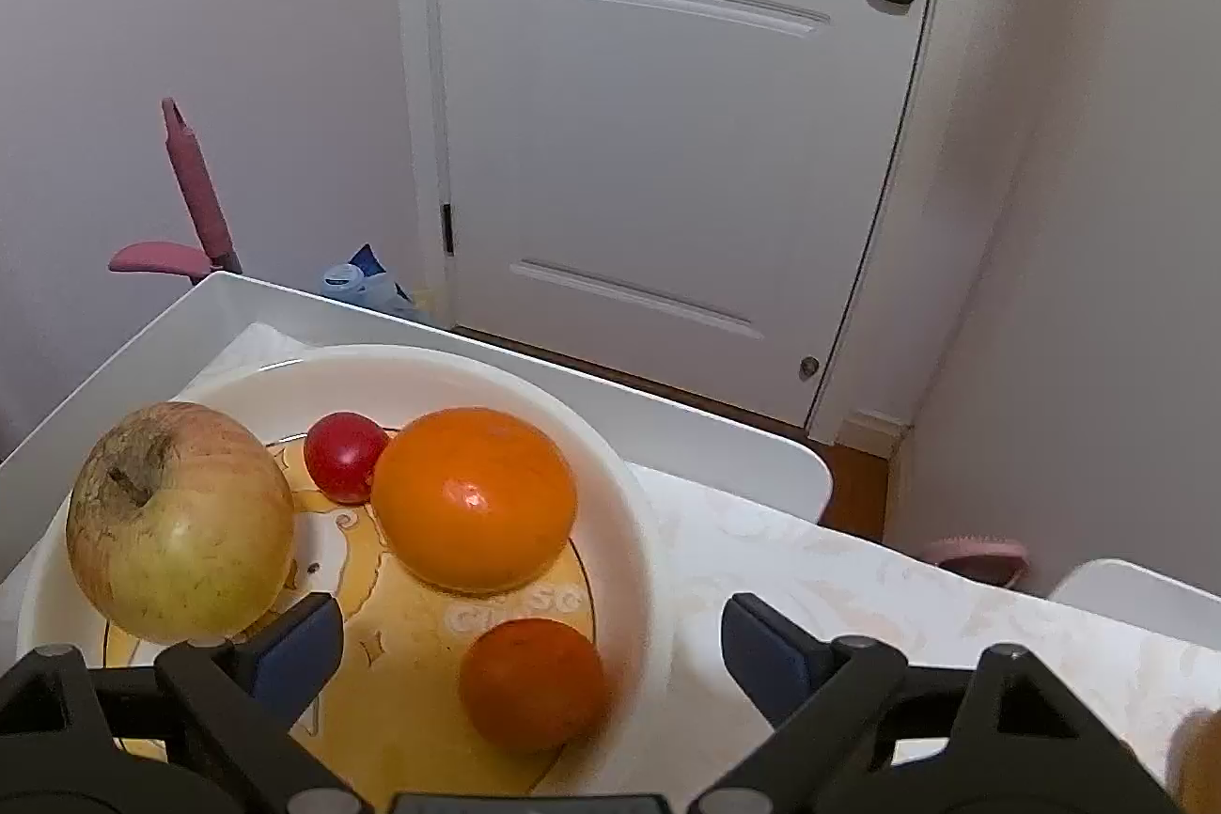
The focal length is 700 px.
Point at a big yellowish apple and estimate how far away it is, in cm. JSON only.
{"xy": [180, 524], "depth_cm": 16.3}
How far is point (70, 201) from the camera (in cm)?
60.7
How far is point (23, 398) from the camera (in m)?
0.627
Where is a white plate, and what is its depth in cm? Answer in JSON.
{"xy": [613, 481], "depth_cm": 21.3}
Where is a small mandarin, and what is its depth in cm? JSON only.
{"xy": [533, 685], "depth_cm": 16.5}
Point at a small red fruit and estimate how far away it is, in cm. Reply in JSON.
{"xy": [347, 444], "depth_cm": 22.7}
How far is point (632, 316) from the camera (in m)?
1.285
